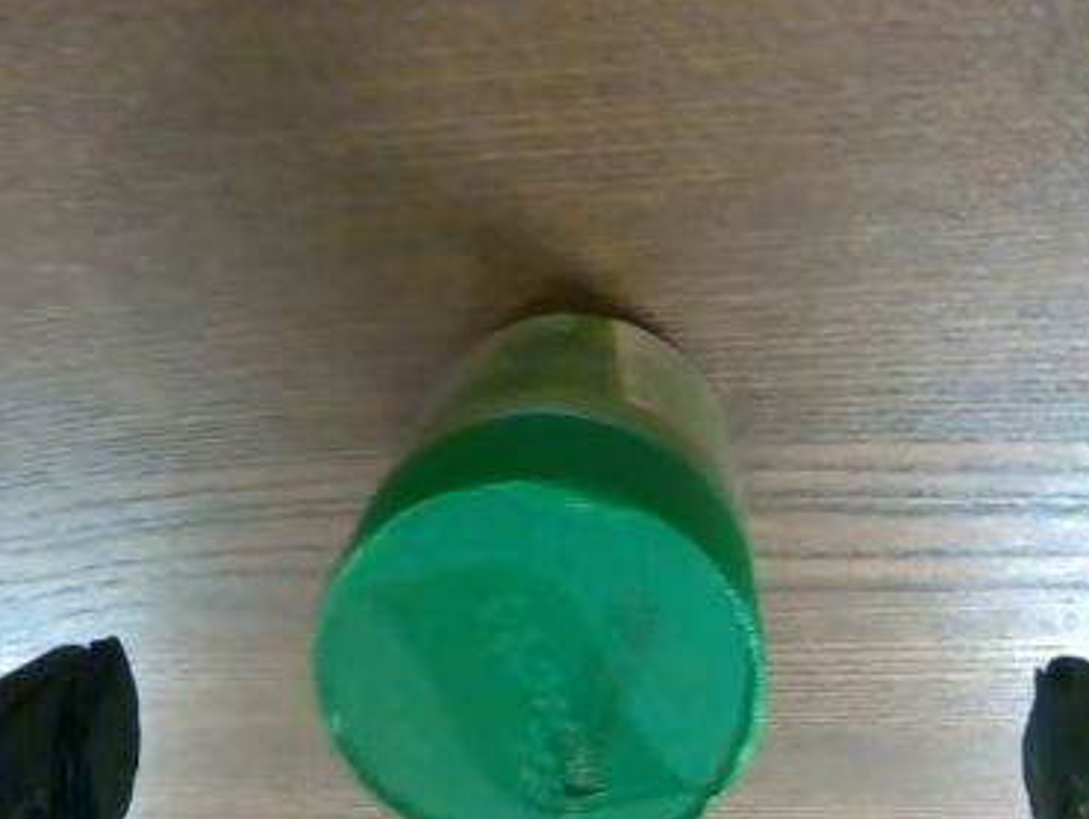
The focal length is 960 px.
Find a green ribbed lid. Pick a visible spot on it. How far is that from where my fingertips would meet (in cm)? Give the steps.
Where the fingertips would meet: pixel (554, 710), depth ≈ 9.5 cm
Green ribbed lid: pixel (537, 628), depth ≈ 13.2 cm
Forward = object depth - fingertip depth = 13.2 - 9.5 = 3.7 cm
Right of the fingertips ≈ -0.2 cm
Down from the fingertips ≈ 0.2 cm
Distance = sqrt(forward^2 + right^2 + down^2) = sqrt(3.7^2 + (-0.2)^2 + 0.2^2) = 3.7 cm
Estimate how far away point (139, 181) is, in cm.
20.4
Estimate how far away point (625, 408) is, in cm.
15.1
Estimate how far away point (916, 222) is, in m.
0.192
